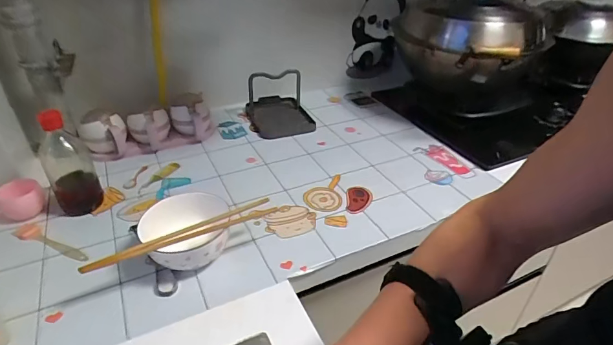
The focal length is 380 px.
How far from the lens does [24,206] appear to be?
0.643m

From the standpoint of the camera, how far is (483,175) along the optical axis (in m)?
0.782

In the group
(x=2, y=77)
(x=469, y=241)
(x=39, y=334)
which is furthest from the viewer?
(x=2, y=77)

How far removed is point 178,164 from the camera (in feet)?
2.628

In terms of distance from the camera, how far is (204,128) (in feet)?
2.850

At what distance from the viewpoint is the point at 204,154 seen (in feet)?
2.757

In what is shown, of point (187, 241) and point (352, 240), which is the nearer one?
point (187, 241)

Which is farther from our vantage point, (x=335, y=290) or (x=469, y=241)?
(x=335, y=290)

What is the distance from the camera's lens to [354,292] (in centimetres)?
69.3

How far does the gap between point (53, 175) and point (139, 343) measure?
1.147 ft

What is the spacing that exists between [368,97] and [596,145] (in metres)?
0.869

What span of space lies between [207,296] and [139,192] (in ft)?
0.933

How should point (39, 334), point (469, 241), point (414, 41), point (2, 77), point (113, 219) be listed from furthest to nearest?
point (414, 41) > point (2, 77) > point (113, 219) > point (39, 334) > point (469, 241)

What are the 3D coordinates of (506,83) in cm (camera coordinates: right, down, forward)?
(48.8, -21.7, 93.8)

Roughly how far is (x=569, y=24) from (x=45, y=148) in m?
1.252

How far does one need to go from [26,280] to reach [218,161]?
38.1 centimetres

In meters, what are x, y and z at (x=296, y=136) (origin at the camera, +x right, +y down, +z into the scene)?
(-0.023, -0.083, 0.893)

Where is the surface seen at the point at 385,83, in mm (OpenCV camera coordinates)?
(226, -253, 1095)

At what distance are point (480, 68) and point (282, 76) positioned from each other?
0.465 meters

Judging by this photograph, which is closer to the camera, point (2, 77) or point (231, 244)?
point (231, 244)

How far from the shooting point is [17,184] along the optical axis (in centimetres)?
64.6

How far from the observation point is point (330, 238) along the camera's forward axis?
62.5cm

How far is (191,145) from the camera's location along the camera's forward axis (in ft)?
2.864
